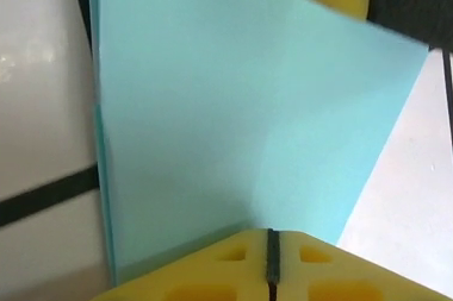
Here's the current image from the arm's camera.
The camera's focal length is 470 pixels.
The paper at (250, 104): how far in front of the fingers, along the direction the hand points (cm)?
1.4 centimetres.
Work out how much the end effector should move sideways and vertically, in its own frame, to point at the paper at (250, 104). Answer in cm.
0.4 centimetres to the left and 2.7 centimetres up.
